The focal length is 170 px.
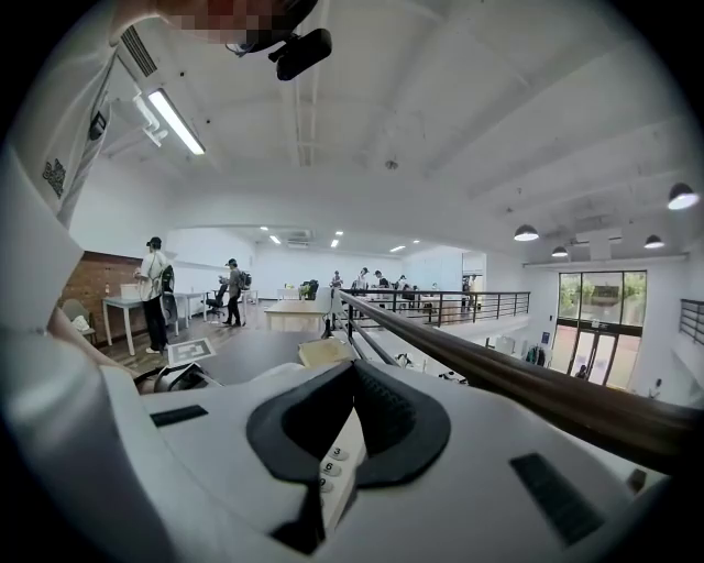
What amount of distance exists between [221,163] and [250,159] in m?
0.59

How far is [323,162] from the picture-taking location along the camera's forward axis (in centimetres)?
298.1

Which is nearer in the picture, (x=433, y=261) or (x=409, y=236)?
(x=409, y=236)

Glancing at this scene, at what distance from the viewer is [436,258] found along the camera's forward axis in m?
5.36

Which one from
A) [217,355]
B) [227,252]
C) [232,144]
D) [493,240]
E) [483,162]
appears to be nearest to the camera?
[217,355]

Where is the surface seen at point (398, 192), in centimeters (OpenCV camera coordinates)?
(98.9, -193.6, 335.8)

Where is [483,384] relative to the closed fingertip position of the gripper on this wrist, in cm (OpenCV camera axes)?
(27.6, 16.4, 15.2)

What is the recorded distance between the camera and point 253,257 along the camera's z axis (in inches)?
199.29

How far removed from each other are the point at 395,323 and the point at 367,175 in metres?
3.50

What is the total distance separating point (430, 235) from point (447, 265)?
2.18 m

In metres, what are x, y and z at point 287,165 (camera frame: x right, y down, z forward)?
(-1.354, -2.344, 2.852)

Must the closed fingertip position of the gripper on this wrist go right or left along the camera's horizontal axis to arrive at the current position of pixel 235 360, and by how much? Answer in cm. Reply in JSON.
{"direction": "left", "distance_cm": 57.9}

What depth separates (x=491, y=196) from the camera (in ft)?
11.18

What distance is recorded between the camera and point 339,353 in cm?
77.1

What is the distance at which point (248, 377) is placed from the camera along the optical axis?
1.831ft

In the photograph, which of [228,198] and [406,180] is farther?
[406,180]

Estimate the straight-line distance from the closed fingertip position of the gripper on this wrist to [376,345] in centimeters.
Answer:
90.7

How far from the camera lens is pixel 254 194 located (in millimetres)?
2801

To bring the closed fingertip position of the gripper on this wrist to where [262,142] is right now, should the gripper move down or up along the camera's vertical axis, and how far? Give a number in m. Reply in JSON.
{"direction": "up", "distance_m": 2.509}

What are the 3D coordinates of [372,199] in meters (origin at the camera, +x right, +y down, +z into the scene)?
(0.384, -1.696, 3.263)

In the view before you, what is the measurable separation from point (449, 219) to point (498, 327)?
339.1 centimetres

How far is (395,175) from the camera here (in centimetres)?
330.1

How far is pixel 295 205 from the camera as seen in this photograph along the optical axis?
298.1 centimetres

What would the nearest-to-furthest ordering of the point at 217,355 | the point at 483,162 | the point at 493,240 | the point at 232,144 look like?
the point at 217,355 < the point at 232,144 < the point at 483,162 < the point at 493,240

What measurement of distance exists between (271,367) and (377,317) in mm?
576

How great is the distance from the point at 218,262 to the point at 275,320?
4.42 meters

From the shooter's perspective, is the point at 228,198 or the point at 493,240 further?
the point at 493,240
